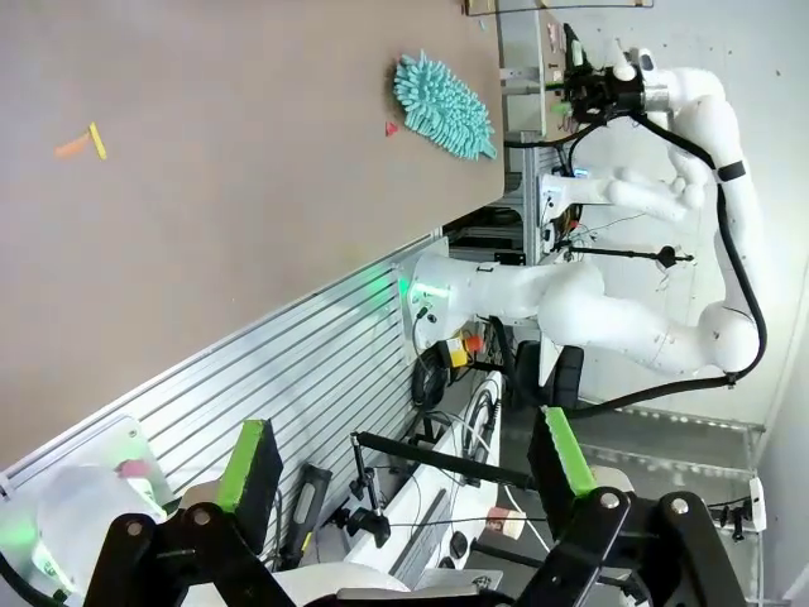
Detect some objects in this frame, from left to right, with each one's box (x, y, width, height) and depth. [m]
- orange piece: [54, 132, 36, 27]; 0.256 m
- teal microfiber duster: [393, 51, 104, 108]; 0.677 m
- small red object: [464, 335, 19, 18]; 1.159 m

